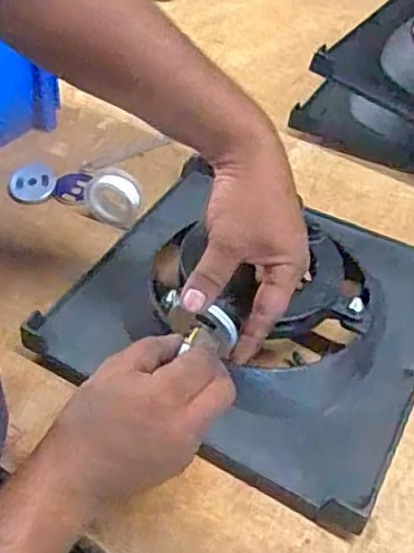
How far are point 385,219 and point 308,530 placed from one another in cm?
36.5

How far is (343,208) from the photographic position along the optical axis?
0.75 metres

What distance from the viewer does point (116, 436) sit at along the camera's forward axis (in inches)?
15.44

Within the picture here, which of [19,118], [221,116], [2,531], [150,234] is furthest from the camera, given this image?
[19,118]

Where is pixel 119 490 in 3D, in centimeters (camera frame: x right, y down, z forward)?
(-5.4, 12.9, 40.7)

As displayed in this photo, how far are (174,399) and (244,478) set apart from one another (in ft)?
0.46

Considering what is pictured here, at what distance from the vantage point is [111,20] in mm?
401

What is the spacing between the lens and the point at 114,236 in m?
0.67

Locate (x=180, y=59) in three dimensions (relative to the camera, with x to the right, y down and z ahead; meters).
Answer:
(-0.018, -0.140, 0.417)

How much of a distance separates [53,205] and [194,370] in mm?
356

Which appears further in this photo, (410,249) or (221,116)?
(410,249)

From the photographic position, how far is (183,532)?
473 millimetres

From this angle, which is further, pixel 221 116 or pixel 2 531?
pixel 221 116

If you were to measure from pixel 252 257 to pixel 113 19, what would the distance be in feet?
0.59

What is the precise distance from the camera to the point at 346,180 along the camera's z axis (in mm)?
767

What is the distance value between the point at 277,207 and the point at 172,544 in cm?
24.0

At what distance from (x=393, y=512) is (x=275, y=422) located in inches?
3.90

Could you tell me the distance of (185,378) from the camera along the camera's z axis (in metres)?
0.40

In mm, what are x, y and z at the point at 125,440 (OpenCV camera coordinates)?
(-49, 95, 392)

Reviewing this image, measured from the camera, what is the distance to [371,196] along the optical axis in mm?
753

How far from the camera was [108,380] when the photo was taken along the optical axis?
1.337 ft

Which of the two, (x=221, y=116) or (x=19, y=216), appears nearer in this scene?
(x=221, y=116)

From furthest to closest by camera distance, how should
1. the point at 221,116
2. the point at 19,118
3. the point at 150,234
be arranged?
the point at 19,118
the point at 150,234
the point at 221,116
